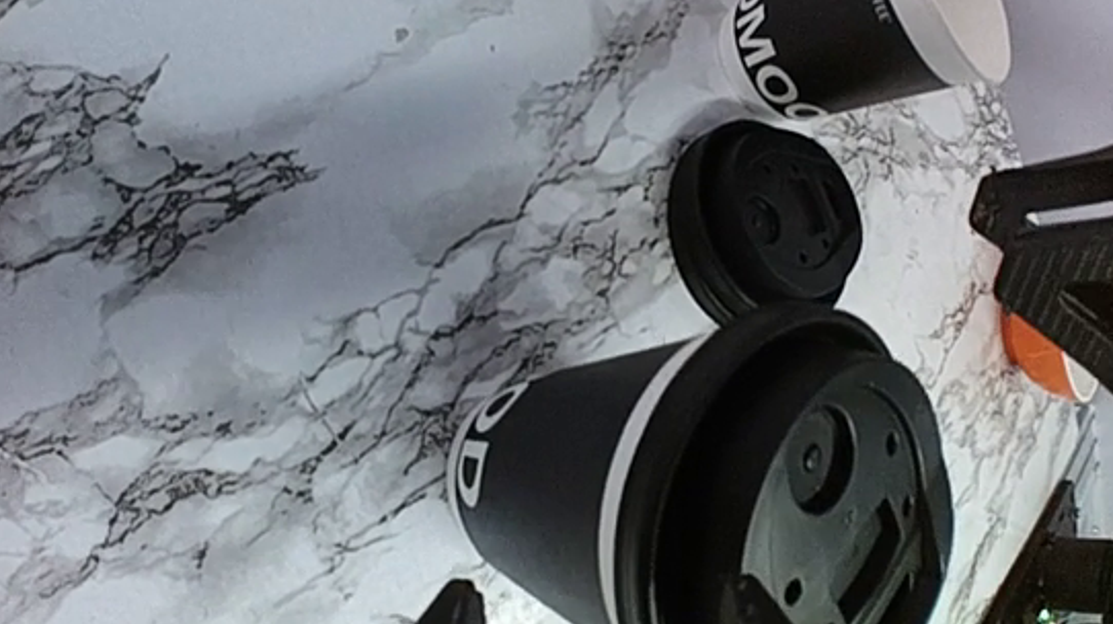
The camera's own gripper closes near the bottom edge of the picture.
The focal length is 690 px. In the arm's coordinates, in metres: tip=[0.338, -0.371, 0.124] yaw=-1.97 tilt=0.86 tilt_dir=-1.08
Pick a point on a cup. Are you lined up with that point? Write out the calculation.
Cup: pixel (886, 13)
Going straight down, the gripper lands at: (368, 500)
Offset right in the image ≈ 0.148 m
Offset up in the image ≈ 0.159 m
Image right, in the arm's axes = (cos(yaw), sin(yaw)) = (cos(-1.97), sin(-1.97)) = (-0.389, -0.921)
Image up, in the arm's axes = (-sin(yaw), cos(yaw)) = (0.921, -0.389)
Move = offset right · image right + offset up · image up = 0.148 · (-0.389, -0.921) + 0.159 · (0.921, -0.389) = (0.089, -0.198) m
Goal = tip + move = (0.338, -0.371) + (0.089, -0.198) = (0.427, -0.569) m
Length of the move = √(0.089² + (-0.198)²) = 0.217 m
Lined up (within 0.02 m)? 0.217 ≥ 0.02, so no
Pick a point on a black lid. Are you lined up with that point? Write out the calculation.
Black lid: pixel (762, 204)
Going straight down, the gripper lands at: (368, 500)
Offset right in the image ≈ 0.142 m
Offset up in the image ≈ 0.100 m
Image right, in the arm's axes = (cos(yaw), sin(yaw)) = (cos(-1.97), sin(-1.97)) = (-0.389, -0.921)
Image up, in the arm's axes = (-sin(yaw), cos(yaw)) = (0.921, -0.389)
Move = offset right · image right + offset up · image up = 0.142 · (-0.389, -0.921) + 0.100 · (0.921, -0.389) = (0.037, -0.170) m
Goal = tip + move = (0.338, -0.371) + (0.037, -0.170) = (0.375, -0.541) m
Length of the move = √(0.037² + (-0.170)²) = 0.174 m
Lined up (within 0.02 m)? 0.174 ≥ 0.02, so no
